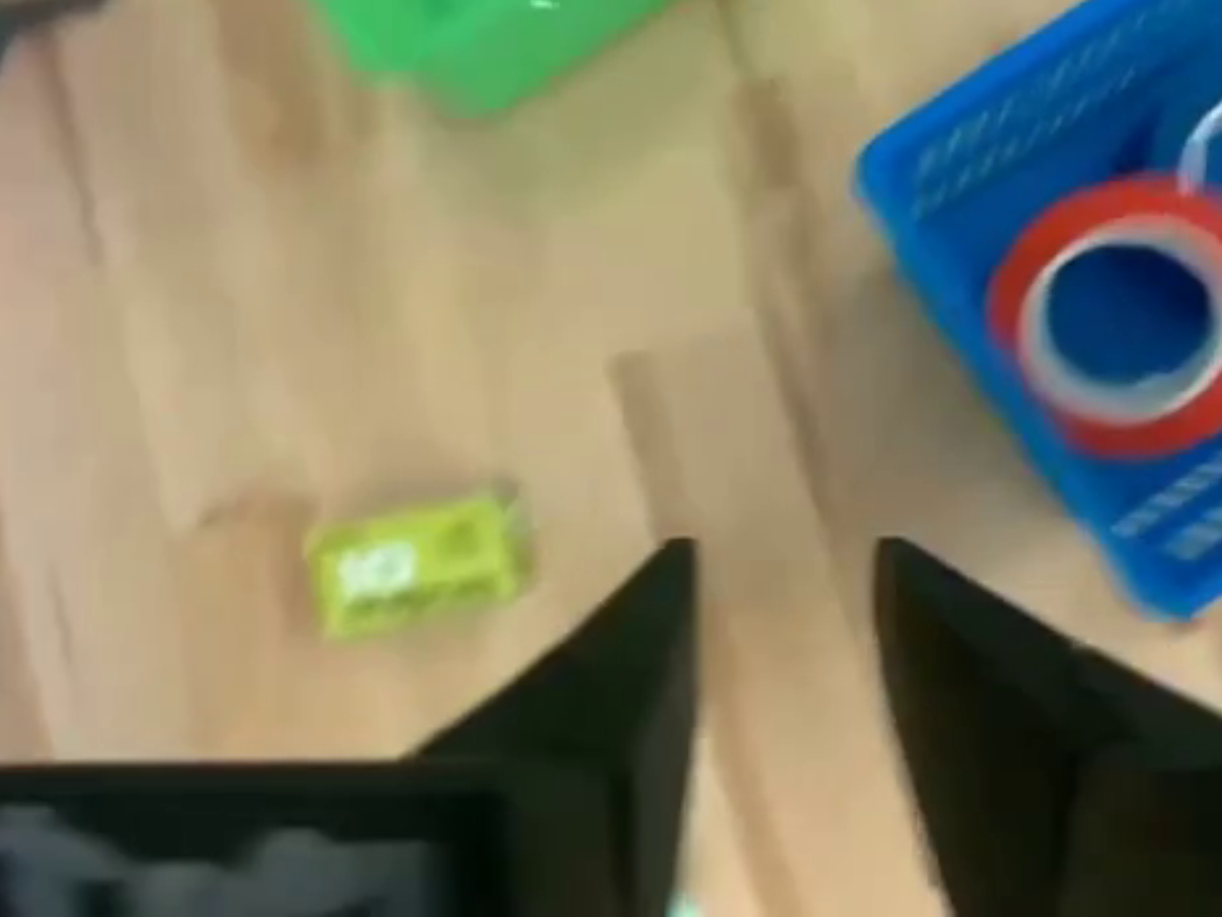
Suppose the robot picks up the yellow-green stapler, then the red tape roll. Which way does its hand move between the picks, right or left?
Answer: Right.
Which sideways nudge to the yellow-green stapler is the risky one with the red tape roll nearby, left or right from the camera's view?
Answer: Right.
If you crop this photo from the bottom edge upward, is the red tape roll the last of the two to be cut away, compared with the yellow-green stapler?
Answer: Yes.
